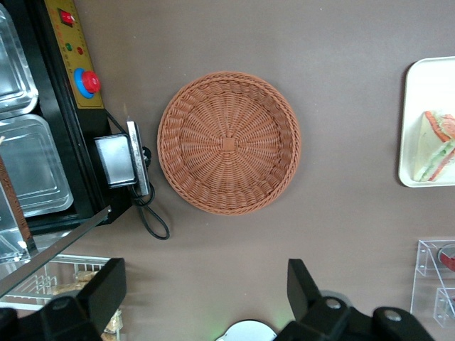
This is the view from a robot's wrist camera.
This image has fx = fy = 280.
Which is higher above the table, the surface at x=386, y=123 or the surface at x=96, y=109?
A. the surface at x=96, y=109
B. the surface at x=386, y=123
A
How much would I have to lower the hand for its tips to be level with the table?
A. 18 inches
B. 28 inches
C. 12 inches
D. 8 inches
A
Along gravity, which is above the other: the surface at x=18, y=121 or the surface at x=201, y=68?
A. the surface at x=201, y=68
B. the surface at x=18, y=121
B
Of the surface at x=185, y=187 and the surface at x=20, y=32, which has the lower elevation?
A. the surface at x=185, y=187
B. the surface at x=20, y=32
A
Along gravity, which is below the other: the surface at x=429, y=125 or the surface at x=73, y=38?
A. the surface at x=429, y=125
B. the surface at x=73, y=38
A
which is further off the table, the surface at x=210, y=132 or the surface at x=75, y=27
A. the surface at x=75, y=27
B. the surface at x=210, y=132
A
